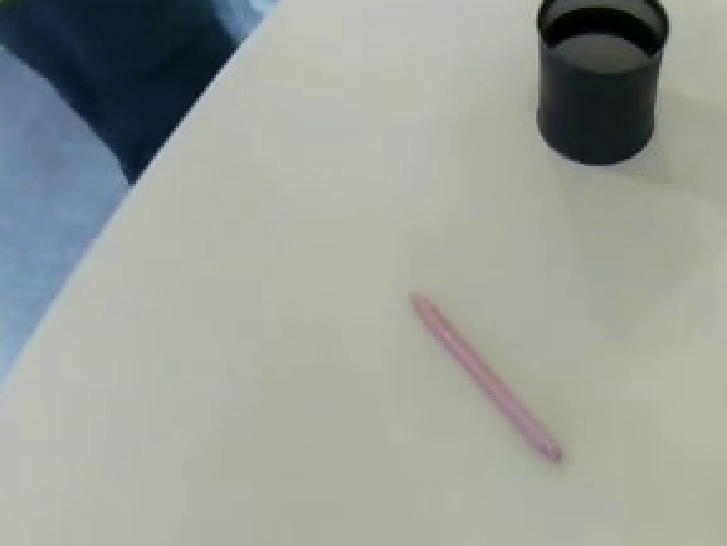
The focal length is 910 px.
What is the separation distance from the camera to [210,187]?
2.165 ft

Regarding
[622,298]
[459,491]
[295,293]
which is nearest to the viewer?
[459,491]

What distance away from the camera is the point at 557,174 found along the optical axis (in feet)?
2.013

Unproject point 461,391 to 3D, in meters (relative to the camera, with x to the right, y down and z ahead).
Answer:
(0.060, 0.072, 0.554)

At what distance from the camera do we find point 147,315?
2.033 ft

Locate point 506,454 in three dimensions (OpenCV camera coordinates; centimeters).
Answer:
(8.5, 10.7, 53.1)

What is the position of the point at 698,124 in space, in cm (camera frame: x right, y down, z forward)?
(23.4, -11.1, 61.4)

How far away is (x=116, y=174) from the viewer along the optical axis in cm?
193.7

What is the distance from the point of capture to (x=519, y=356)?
558 mm

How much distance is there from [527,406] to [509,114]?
219mm

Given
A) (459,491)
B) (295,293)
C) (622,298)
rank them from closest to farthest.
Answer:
1. (459,491)
2. (622,298)
3. (295,293)

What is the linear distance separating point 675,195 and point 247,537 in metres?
0.358

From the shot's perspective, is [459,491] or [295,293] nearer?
[459,491]

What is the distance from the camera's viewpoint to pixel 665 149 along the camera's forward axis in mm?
609

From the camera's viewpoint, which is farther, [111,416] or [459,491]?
[111,416]

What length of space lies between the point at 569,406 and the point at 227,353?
224 millimetres

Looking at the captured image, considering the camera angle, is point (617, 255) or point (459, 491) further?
point (617, 255)

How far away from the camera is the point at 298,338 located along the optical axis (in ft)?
1.939

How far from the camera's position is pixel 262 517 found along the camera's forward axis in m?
0.539

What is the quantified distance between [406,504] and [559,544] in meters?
0.094

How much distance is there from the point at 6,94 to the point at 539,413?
6.408 ft

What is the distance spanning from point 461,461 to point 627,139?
242mm

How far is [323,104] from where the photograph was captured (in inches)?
26.59
